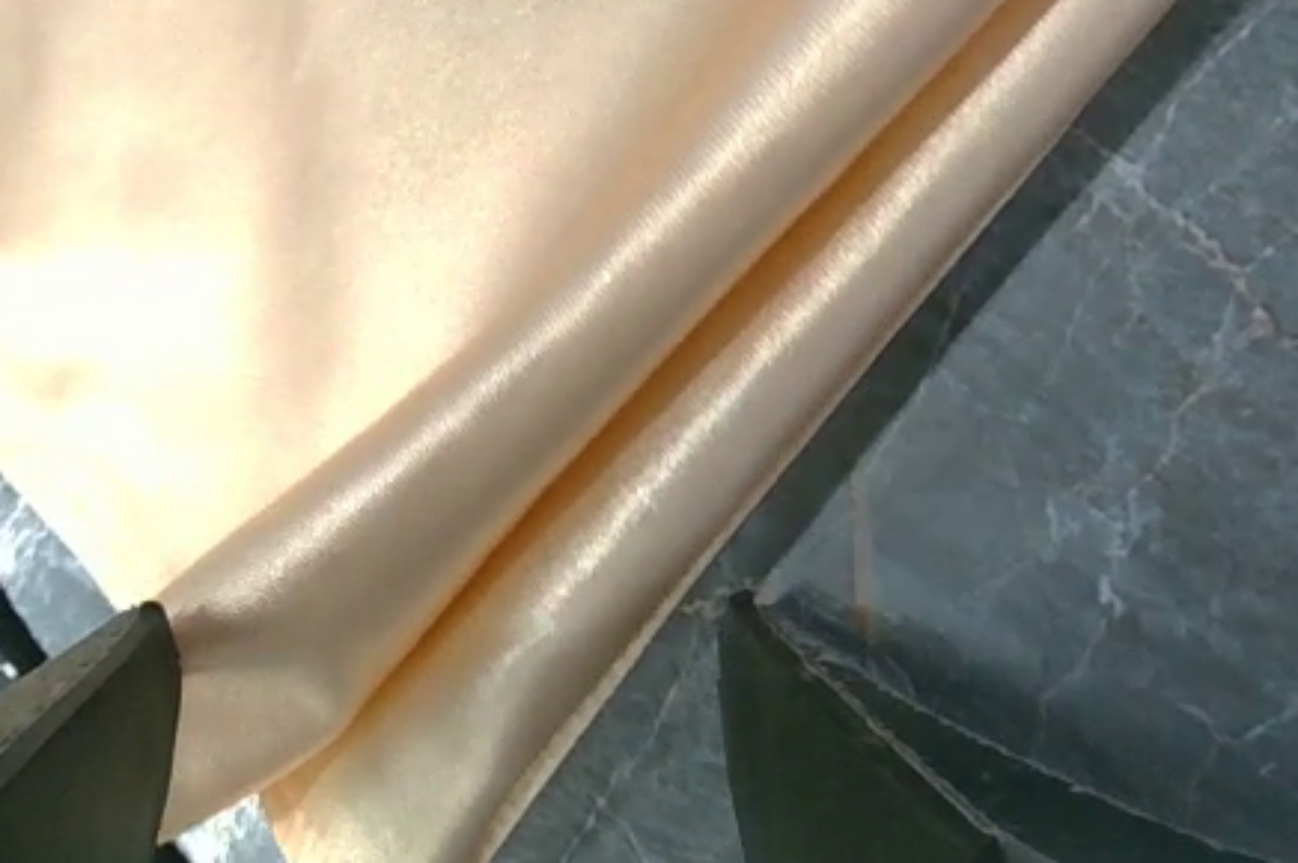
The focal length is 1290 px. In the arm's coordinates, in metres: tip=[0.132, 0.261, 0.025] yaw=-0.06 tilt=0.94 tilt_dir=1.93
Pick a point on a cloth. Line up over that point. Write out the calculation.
Cloth: pixel (385, 141)
Where the gripper would land: (478, 624)
Error right in the picture ≈ -0.021 m
Error up in the picture ≈ 0.062 m
Picture right, in the arm's axes = (cos(yaw), sin(yaw)) = (cos(-0.06), sin(-0.06)) = (0.998, -0.060)
Picture up, in the arm's axes = (-sin(yaw), cos(yaw)) = (0.060, 0.998)
Move = error right × picture right + error up × picture up = -0.021 × (0.998, -0.060) + 0.062 × (0.060, 0.998) = (-0.017, 0.063) m
Goal = tip + move = (0.132, 0.261) + (-0.017, 0.063) = (0.115, 0.324) m
Distance to move = √((-0.017)² + 0.063²) = 0.065 m
Lined up to begin with (within 0.02 m)? 0.065 ≥ 0.02, so no
